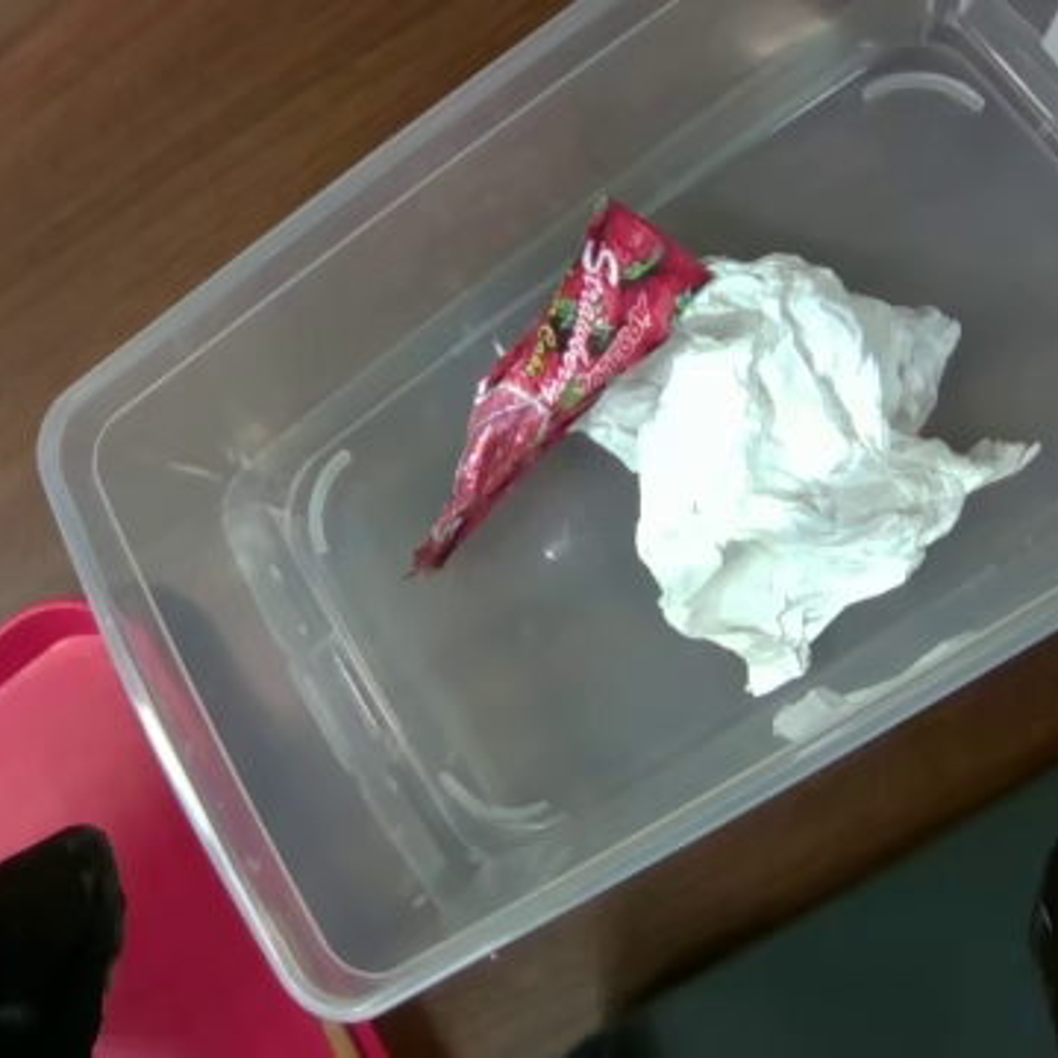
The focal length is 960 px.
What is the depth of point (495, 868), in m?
0.320
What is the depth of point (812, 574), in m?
0.291
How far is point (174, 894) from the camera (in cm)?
34.8
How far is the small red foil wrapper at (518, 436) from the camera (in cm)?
31.3
